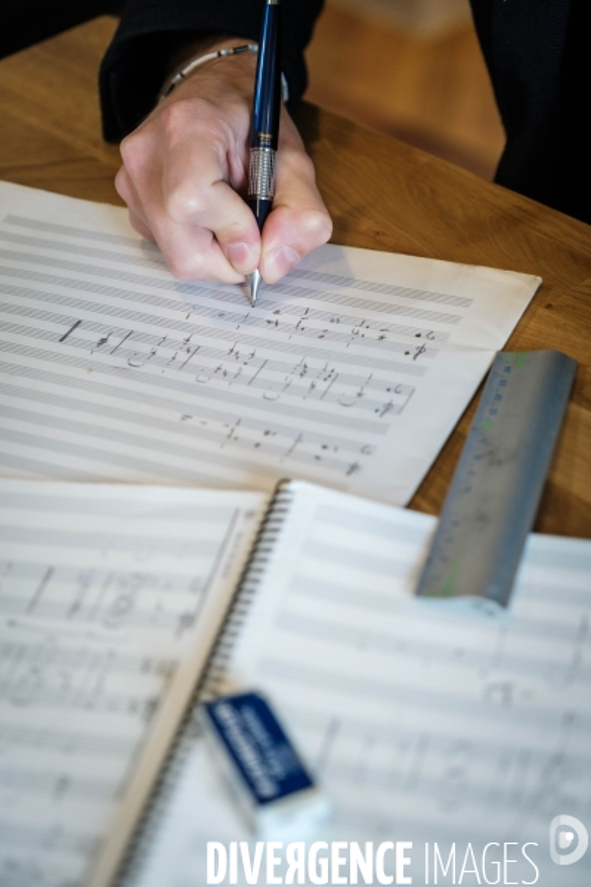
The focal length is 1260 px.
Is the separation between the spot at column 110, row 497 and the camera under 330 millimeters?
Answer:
nope
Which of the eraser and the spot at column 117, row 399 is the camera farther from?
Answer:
the spot at column 117, row 399
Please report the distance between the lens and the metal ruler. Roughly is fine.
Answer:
549 millimeters
